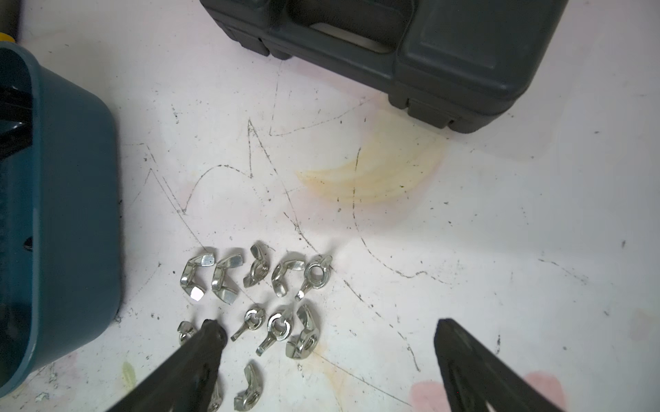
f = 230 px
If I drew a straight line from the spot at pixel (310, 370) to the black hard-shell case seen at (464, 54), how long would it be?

Approx. 224 millimetres

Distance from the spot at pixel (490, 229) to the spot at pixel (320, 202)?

Approx. 129 millimetres

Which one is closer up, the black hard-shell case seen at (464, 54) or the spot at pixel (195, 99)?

The black hard-shell case seen at (464, 54)

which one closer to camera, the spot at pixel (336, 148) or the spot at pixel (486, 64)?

The spot at pixel (486, 64)

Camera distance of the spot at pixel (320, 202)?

Approx. 193 millimetres

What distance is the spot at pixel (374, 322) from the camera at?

Approx. 179 millimetres

